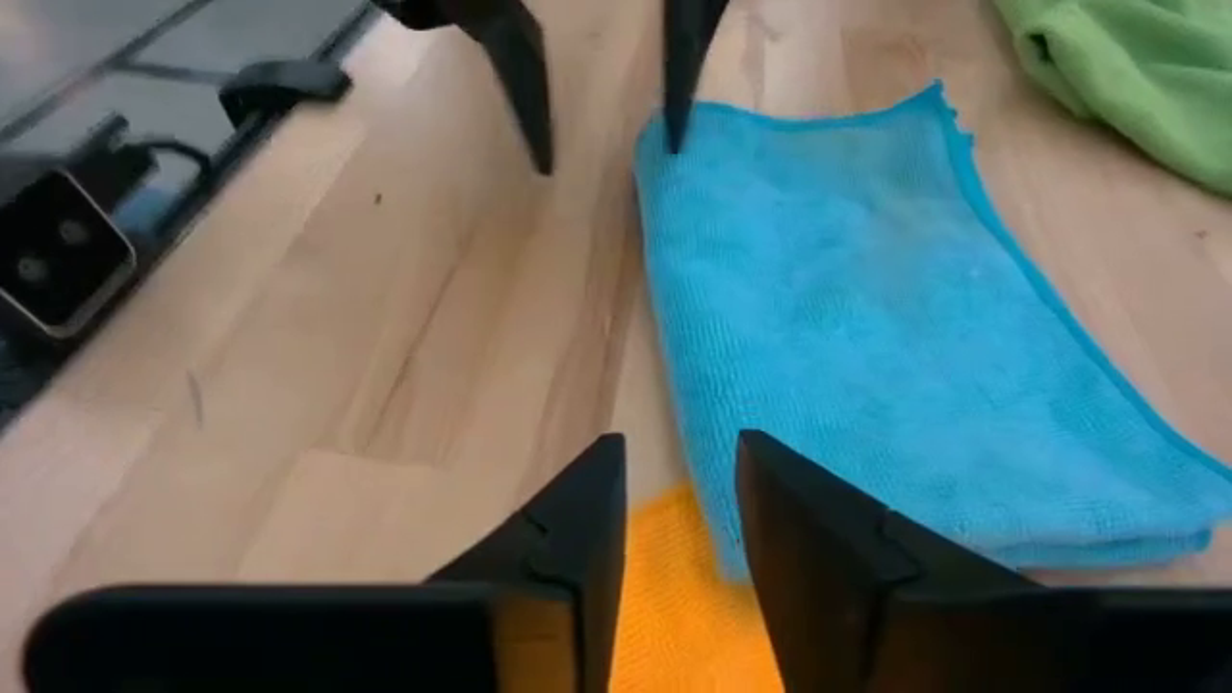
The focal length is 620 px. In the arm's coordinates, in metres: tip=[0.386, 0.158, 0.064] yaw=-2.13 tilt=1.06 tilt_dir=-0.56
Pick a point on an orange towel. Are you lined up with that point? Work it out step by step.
Orange towel: at (690, 632)
Where the gripper would land, going straight down: (660, 595)
Offset right in the image ≈ 0.007 m
Offset up in the image ≈ -0.010 m
Image right, in the arm's axes = (cos(yaw), sin(yaw)) = (cos(-2.13), sin(-2.13)) = (-0.531, -0.848)
Image up, in the arm's axes = (-sin(yaw), cos(yaw)) = (0.848, -0.531)
Move = offset right × image right + offset up × image up = 0.007 × (-0.531, -0.848) + (-0.010) × (0.848, -0.531) = (-0.012, -0.001) m
Goal = tip + move = (0.386, 0.158) + (-0.012, -0.001) = (0.374, 0.157) m
Length of the move = √((-0.012)² + (-0.001)²) = 0.012 m
Lined up (within 0.02 m)? 0.012 < 0.02, so yes
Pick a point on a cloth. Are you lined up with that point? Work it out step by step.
Cloth: at (1127, 56)
Where the gripper would land, going straight down: (660, 595)
Offset right in the image ≈ 0.248 m
Offset up in the image ≈ 0.262 m
Image right, in the arm's axes = (cos(yaw), sin(yaw)) = (cos(-2.13), sin(-2.13)) = (-0.531, -0.848)
Image up, in the arm's axes = (-sin(yaw), cos(yaw)) = (0.848, -0.531)
Move = offset right × image right + offset up × image up = 0.248 × (-0.531, -0.848) + 0.262 × (0.848, -0.531) = (0.090, -0.349) m
Goal = tip + move = (0.386, 0.158) + (0.090, -0.349) = (0.476, -0.191) m
Length of the move = √(0.090² + (-0.349)²) = 0.360 m
Lined up (within 0.02 m)? 0.360 ≥ 0.02, so no
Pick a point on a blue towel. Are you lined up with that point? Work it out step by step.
Blue towel: at (871, 333)
Where the gripper would land, going straight down: (660, 595)
Offset right in the image ≈ 0.079 m
Offset up in the image ≈ 0.091 m
Image right, in the arm's axes = (cos(yaw), sin(yaw)) = (cos(-2.13), sin(-2.13)) = (-0.531, -0.848)
Image up, in the arm's axes = (-sin(yaw), cos(yaw)) = (0.848, -0.531)
Move = offset right × image right + offset up × image up = 0.079 × (-0.531, -0.848) + 0.091 × (0.848, -0.531) = (0.035, -0.115) m
Goal = tip + move = (0.386, 0.158) + (0.035, -0.115) = (0.421, 0.043) m
Length of the move = √(0.035² + (-0.115)²) = 0.120 m
Lined up (within 0.02 m)? 0.120 ≥ 0.02, so no
